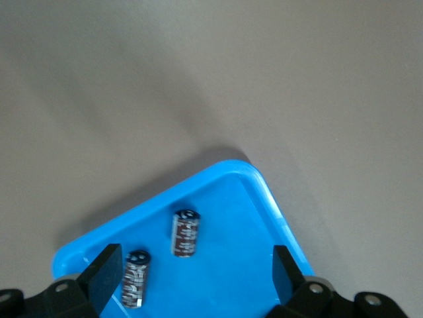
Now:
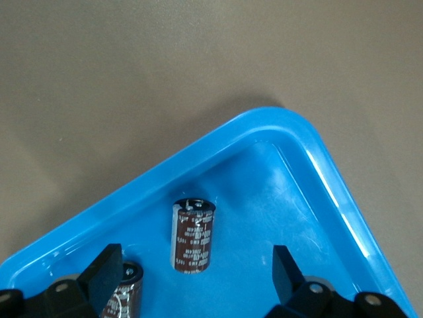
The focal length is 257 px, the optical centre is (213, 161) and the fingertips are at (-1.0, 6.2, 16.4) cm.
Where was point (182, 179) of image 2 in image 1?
[180, 199]
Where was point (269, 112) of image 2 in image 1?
[234, 163]
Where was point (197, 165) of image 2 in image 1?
[189, 192]
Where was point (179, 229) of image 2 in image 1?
[177, 230]
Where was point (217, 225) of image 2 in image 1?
[201, 227]
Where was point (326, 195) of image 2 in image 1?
[268, 213]
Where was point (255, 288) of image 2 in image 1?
[226, 267]
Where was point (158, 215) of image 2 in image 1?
[162, 220]
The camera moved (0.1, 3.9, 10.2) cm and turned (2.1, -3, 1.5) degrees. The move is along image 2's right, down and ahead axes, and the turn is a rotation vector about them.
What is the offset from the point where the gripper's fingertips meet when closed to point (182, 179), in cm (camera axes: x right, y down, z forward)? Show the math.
In image 1: (180, 199)
Lens distortion: small
Without the rotation = (180, 199) rotated by (-2.1, 3, -1.5) degrees = (195, 209)
Disparity in y = 209 - 179 = 30 px
Pixels from centre = 209 - 161 = 48 px
Depth = (focal length * move down - pixels from centre * move ahead) / disparity = (257 * 3.9 - 48 * 10.2) / 30 = (1002.3 - 489.6) / 30 = 512.7 / 30 = 17.1 cm
Right of the camera = (x - centre x) * depth / focal length = (182 - 213) * 17.1 / 257 = -2.1 cm
Down from the camera = (y - centre y) * depth / focal length = (179 - 161) * 17.1 / 257 = 1.2 cm
Offset = (right, down, depth) - fingertips = (-2.1, 1.2, 17.1) - (-1.0, 6.2, 16.4) = (-1.1, -5.0, 0.7) cm
Is that point where the fingertips would close? no
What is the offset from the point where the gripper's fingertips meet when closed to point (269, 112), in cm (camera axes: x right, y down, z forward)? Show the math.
In image 1: (234, 163)
Lens distortion: small
Without the rotation = (234, 163) rotated by (-2.1, 3, -1.5) degrees = (248, 172)
Disparity in y = 172 - 112 = 60 px
Pixels from centre = 172 - 161 = 11 px
Depth = (focal length * move down - pixels from centre * move ahead) / disparity = (257 * 3.9 - 11 * 10.2) / 60 = (1002.3 - 112.2) / 60 = 890.1 / 60 = 14.8 cm
Right of the camera = (x - centre x) * depth / focal length = (269 - 213) * 14.8 / 257 = 3.2 cm
Down from the camera = (y - centre y) * depth / focal length = (112 - 161) * 14.8 / 257 = -2.8 cm
Offset = (right, down, depth) - fingertips = (3.2, -2.8, 14.8) - (-1.0, 6.2, 16.4) = (4.2, -9.0, -1.6) cm
Is that point where the fingertips would close? no
